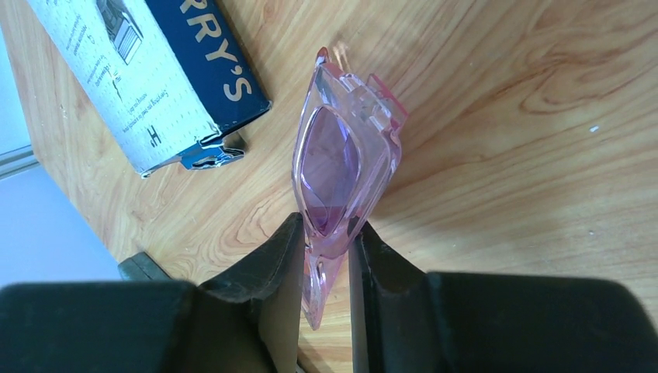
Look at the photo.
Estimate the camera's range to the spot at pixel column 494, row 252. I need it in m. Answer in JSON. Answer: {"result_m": 0.122}
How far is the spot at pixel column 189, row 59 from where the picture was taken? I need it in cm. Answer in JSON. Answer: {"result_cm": 13.1}
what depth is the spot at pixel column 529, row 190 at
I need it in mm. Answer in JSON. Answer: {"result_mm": 105}
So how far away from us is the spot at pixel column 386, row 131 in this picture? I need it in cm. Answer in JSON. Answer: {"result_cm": 10.9}
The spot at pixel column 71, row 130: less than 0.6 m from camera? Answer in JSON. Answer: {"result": true}
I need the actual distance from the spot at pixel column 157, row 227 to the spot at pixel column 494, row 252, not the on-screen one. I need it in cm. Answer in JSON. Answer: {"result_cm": 33.8}
